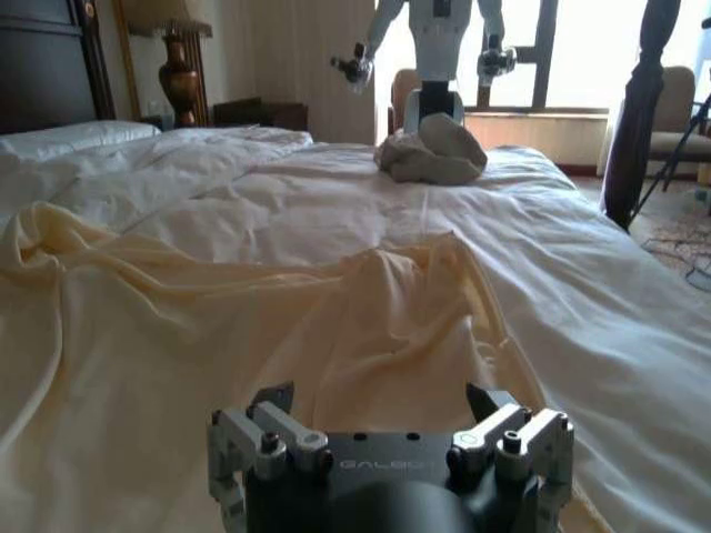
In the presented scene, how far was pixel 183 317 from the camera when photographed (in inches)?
18.88

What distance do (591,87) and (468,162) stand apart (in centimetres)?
386.3

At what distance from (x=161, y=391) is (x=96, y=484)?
3.73 inches

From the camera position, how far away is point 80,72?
1.724m

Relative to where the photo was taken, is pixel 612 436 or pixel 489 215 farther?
pixel 489 215

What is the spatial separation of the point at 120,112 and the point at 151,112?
0.765 feet

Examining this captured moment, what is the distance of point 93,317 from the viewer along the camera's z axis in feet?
1.598

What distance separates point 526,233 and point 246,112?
2.671 m

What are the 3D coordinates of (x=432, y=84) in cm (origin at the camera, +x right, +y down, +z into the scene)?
(34.9, -67.4, 171.3)

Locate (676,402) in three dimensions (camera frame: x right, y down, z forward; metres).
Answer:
(0.297, 0.091, 0.336)

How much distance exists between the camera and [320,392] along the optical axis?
35.3 cm

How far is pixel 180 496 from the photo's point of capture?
292mm

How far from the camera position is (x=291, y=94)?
11.241 ft

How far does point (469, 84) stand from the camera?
4.198m

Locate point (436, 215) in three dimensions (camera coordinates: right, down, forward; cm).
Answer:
(16.9, -9.5, 79.3)

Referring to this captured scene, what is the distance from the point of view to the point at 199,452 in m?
0.327

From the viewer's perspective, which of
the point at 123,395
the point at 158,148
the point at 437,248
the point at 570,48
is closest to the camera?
the point at 123,395

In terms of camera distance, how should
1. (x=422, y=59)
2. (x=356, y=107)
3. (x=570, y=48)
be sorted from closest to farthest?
(x=422, y=59) → (x=356, y=107) → (x=570, y=48)

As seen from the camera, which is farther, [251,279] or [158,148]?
[158,148]

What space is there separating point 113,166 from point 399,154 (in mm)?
825

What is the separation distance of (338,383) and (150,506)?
0.570 ft

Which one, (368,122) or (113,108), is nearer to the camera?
(113,108)

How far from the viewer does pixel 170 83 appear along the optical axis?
2.076 m
